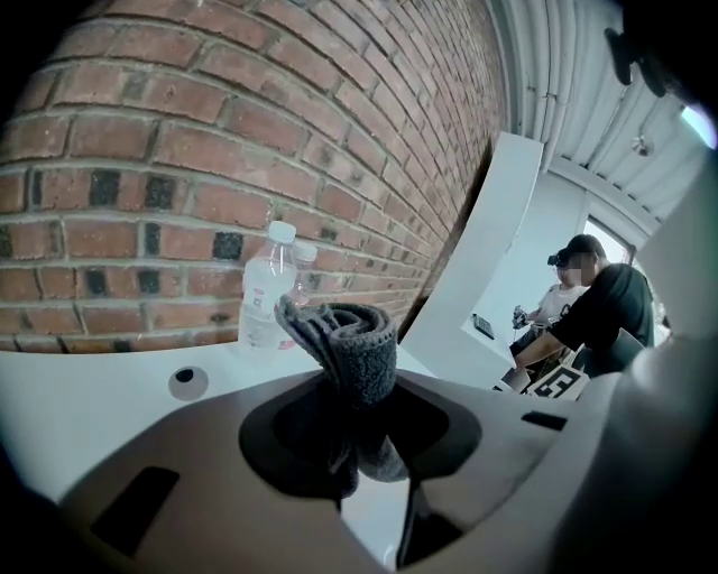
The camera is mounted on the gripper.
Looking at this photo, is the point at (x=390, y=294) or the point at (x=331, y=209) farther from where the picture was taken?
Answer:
point at (x=390, y=294)
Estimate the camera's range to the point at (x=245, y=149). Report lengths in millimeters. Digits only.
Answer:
158
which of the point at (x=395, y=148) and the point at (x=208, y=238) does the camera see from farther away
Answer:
point at (x=395, y=148)
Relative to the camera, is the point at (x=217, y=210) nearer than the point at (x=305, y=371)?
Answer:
yep
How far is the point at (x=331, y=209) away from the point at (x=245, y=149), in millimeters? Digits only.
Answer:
176
